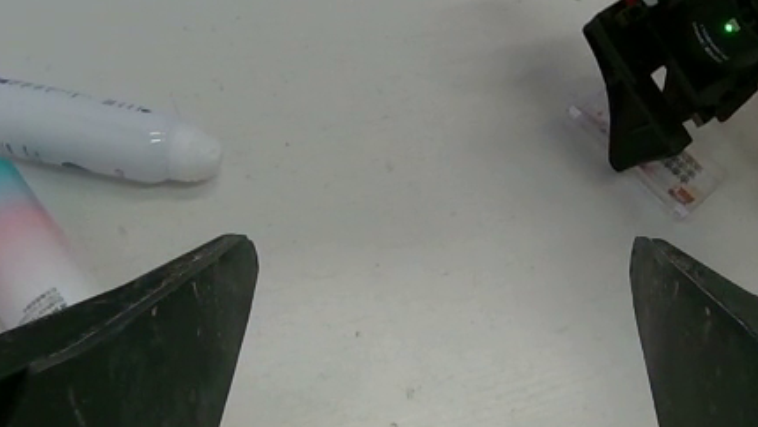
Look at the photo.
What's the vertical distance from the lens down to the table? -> 38.8 cm
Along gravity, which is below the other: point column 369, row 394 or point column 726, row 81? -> point column 369, row 394
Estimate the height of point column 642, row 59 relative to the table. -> 9.9 cm
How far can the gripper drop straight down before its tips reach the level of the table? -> 25.6 cm
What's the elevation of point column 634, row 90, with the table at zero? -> 9.0 cm
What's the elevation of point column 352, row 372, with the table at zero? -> 0.0 cm
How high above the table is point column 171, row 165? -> 2.7 cm
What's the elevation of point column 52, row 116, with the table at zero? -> 3.8 cm
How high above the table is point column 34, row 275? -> 4.1 cm
